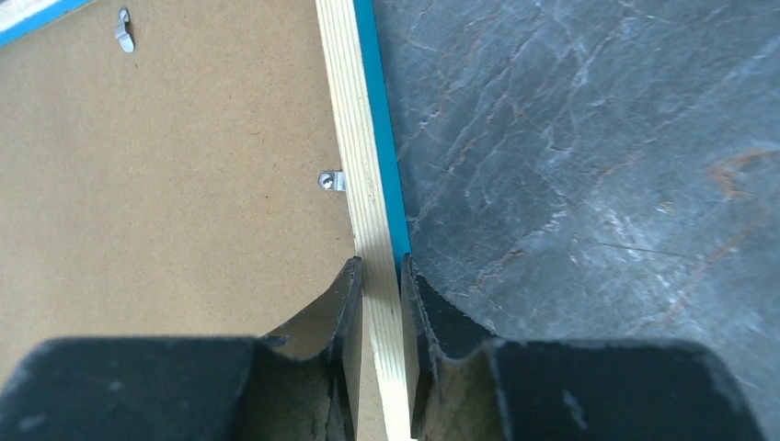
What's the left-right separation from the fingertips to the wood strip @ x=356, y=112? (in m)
left by 0.01
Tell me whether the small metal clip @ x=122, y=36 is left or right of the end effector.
left
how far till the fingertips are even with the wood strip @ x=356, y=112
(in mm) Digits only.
47
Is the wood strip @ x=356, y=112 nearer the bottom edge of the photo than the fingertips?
no
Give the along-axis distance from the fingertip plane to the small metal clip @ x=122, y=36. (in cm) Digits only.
13
